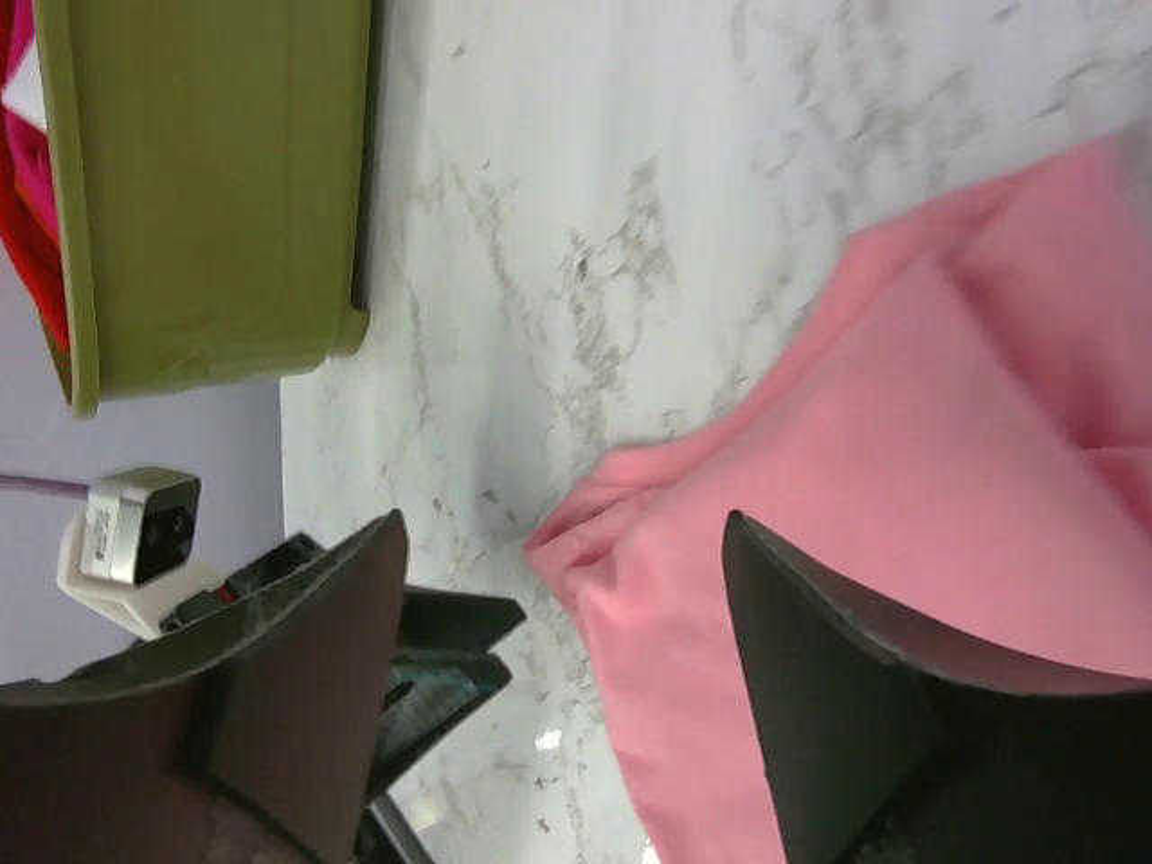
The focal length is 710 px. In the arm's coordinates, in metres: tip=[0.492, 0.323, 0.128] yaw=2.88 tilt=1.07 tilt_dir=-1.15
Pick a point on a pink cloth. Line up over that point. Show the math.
Pink cloth: at (945, 440)
Spot straight below the gripper: (810, 476)
Error right in the picture ≈ 0.041 m
Error up in the picture ≈ 0.015 m
Picture right, in the arm's axes = (cos(yaw), sin(yaw)) = (cos(2.88), sin(2.88)) = (-0.966, 0.259)
Picture up, in the arm's axes = (-sin(yaw), cos(yaw)) = (-0.259, -0.966)
Move = error right · picture right + error up · picture up = 0.041 · (-0.966, 0.259) + 0.015 · (-0.259, -0.966) = (-0.043, -0.004) m
Target = tip + move = (0.492, 0.323) + (-0.043, -0.004) = (0.449, 0.319) m
Length of the move = √((-0.043)² + (-0.004)²) = 0.043 m
Lined up to begin with (within 0.02 m)? 0.043 ≥ 0.02, so no
